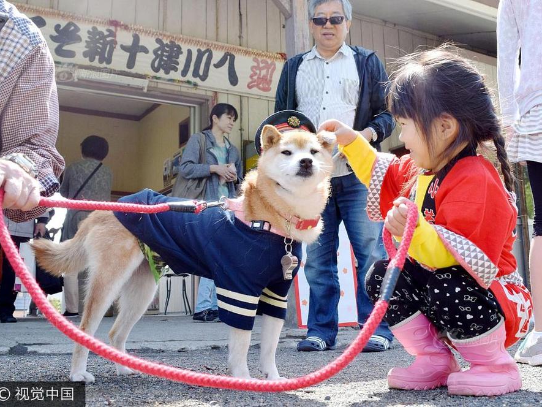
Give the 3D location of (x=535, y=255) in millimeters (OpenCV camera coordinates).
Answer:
(1238, 242, 2481)

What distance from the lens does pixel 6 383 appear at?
1887 mm

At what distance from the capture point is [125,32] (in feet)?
20.5

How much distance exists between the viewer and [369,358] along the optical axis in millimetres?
2832

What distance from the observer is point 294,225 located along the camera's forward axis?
7.63 feet

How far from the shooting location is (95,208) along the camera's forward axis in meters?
1.61

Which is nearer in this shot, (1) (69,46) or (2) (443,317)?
(2) (443,317)

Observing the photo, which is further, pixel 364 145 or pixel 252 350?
pixel 252 350

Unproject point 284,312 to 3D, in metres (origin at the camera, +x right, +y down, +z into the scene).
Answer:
(0.06, 0.47, 2.30)

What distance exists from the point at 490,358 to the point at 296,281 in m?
2.86

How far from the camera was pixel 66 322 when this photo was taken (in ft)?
3.85

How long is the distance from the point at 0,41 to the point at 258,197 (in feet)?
3.81

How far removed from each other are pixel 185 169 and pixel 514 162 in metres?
3.53

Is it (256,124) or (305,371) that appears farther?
(256,124)

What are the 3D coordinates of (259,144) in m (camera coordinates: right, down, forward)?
(-0.06, -0.32, 2.86)

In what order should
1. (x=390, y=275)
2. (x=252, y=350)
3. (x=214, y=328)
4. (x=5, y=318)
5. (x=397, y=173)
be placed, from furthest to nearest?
1. (x=5, y=318)
2. (x=214, y=328)
3. (x=252, y=350)
4. (x=397, y=173)
5. (x=390, y=275)

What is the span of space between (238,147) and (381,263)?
5.09 metres

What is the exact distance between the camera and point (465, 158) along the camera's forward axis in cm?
190

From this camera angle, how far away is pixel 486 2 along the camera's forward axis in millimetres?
7149

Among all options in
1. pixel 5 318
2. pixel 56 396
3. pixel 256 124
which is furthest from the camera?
pixel 256 124

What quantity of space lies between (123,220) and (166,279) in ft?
19.8

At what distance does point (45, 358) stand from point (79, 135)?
855cm

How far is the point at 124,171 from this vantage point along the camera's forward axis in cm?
1151
